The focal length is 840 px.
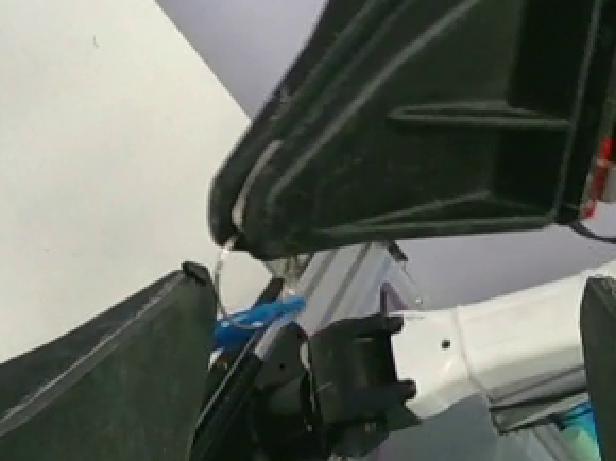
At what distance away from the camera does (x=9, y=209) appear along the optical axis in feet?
1.92

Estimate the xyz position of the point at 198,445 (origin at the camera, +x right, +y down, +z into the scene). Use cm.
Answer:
(-7.5, 15.0, 60.9)

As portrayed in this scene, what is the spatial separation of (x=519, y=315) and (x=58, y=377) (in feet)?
1.57

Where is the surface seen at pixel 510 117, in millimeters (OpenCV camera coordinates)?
(44, -24, 175)

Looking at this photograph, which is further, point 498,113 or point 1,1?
point 1,1

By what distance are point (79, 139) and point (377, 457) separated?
14.53 inches

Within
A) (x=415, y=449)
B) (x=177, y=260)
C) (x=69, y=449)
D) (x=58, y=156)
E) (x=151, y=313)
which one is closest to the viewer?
(x=69, y=449)

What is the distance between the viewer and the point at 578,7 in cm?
17.2

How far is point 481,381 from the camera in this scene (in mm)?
550

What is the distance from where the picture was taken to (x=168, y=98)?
750mm

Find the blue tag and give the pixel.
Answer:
(249,317)

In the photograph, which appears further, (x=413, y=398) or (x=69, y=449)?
(x=413, y=398)

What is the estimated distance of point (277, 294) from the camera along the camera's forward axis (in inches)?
29.39

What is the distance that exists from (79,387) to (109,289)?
528 millimetres

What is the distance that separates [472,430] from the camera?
2.892ft

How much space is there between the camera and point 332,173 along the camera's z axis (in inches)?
5.84

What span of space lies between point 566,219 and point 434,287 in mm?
747

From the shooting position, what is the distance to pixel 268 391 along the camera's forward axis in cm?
64.7
